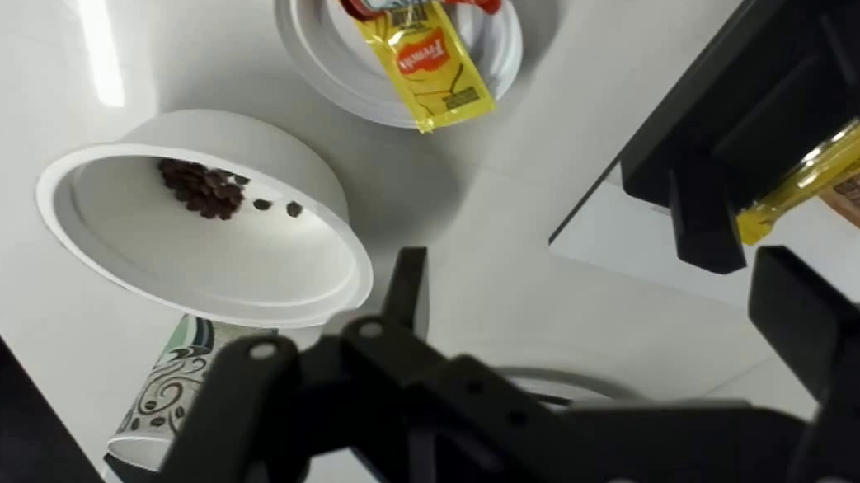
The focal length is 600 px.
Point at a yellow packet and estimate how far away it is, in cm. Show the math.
Location: (412, 39)
Opposite edges: (396, 10), (459, 121)
Span in the image = √((459 − 396)² + (121 − 10)²) = 128 px
True span ≈ 5.2 cm
Distance = focal length × true span ÷ span in the image = 600 × 5.2 ÷ 128 = 24.4 cm
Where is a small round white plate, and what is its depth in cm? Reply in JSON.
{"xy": [335, 59], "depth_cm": 25.1}
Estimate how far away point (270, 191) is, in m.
0.336
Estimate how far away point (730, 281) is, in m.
0.363
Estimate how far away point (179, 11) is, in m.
0.249
